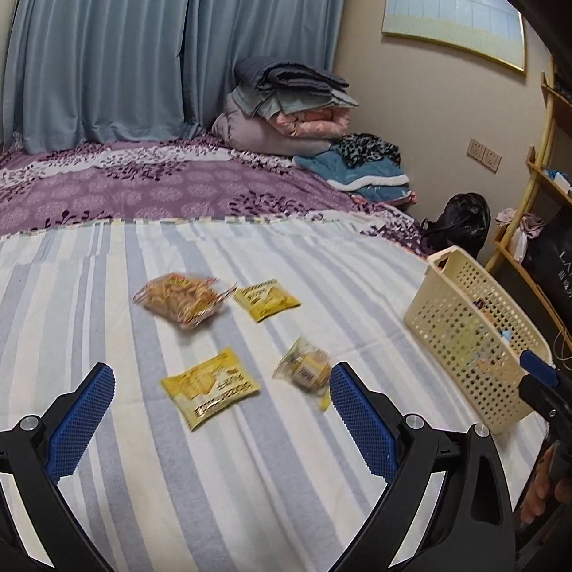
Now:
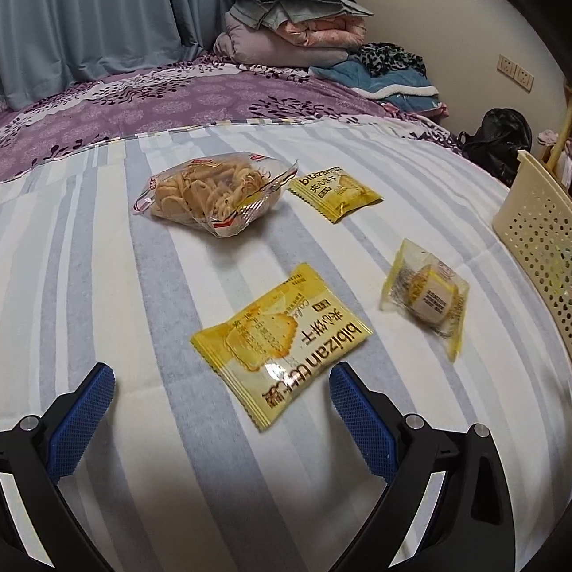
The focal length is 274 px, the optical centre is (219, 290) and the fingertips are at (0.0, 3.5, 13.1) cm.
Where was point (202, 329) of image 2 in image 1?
[167, 377]
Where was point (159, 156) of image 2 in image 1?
[151, 254]
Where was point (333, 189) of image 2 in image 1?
[262, 299]
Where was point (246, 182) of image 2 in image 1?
[200, 299]
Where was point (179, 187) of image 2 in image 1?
[163, 294]
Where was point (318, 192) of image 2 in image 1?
[251, 300]
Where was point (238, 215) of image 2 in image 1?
[193, 318]
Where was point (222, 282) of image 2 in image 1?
[181, 353]
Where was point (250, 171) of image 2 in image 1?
[205, 290]
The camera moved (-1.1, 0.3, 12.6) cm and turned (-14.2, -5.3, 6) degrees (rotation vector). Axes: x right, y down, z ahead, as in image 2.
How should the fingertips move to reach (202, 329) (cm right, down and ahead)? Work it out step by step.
Same point in image 1: (167, 377)
Lens distortion: too large to triangulate
Depth ≈ 13.9 cm
Right of the camera = (x - centre x) × depth / focal length = (202 - 219) × 13.9 / 274 = -0.9 cm
Down from the camera = (y - centre y) × depth / focal length = (329 - 290) × 13.9 / 274 = 2.0 cm
From the fingertips = (right, down, depth) - fingertips = (-0.9, 2.0, 13.9) - (0.0, 3.5, 13.1) = (-0.9, -1.5, 0.8) cm
Would the fingertips close on that exact spot? maybe
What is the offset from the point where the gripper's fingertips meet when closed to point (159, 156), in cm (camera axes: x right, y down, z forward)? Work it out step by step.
Same point in image 1: (151, 254)
Lens distortion: too large to triangulate
Depth ≈ 27.7 cm
Right of the camera ≈ -6.7 cm
Down from the camera ≈ -15.1 cm
From the fingertips = (right, down, depth) - fingertips = (-6.7, -15.1, 27.7) - (0.0, 3.5, 13.1) = (-6.7, -18.6, 14.6) cm
Would the fingertips close on that exact spot? no
